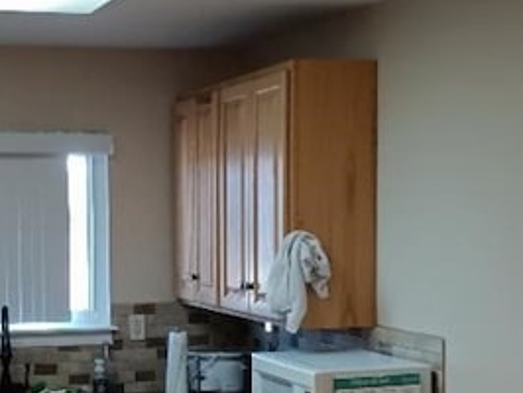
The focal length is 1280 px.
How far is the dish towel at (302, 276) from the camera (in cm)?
419.9
